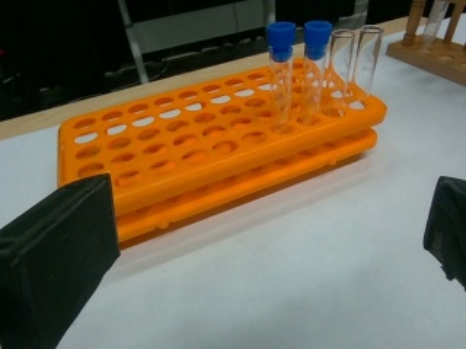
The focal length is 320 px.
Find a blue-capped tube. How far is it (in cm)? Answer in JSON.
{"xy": [281, 29], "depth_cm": 18.1}
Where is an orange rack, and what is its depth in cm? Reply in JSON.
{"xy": [185, 144], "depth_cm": 23.3}
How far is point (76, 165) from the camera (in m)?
0.220
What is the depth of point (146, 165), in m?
0.214
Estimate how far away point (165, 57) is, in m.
2.095
